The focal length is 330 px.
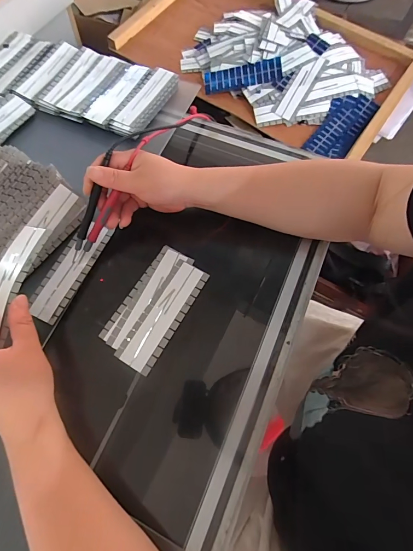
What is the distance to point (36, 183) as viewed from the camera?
1.168 feet

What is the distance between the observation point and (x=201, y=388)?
2.273ft

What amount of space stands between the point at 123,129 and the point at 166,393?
1.636ft

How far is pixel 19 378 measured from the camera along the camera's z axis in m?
0.25

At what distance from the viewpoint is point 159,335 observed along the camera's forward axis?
0.34 meters

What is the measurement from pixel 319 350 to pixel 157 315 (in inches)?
11.52

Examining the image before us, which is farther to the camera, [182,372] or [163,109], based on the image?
[182,372]

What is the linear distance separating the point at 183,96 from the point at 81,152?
0.18m

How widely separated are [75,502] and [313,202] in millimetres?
332

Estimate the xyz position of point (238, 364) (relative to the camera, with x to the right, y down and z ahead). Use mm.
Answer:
(60, 182, 713)

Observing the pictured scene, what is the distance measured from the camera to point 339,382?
0.32 meters

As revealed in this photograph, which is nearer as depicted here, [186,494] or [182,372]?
[186,494]

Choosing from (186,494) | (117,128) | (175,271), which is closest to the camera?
(175,271)

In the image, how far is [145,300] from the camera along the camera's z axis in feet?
1.15

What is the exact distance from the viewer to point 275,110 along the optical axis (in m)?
0.54

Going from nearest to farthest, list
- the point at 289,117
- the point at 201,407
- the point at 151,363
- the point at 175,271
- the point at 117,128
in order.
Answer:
the point at 151,363 < the point at 175,271 < the point at 117,128 < the point at 289,117 < the point at 201,407

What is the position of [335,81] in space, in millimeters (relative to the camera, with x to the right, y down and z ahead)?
(207, -324, 558)

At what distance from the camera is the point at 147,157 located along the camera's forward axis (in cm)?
33.6

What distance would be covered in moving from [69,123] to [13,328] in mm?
317

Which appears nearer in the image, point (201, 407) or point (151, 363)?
point (151, 363)

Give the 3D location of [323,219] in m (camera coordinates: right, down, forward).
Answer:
(0.119, -0.061, 0.361)

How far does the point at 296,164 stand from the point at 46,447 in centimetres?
34.6

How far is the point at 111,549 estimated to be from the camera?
0.741 feet
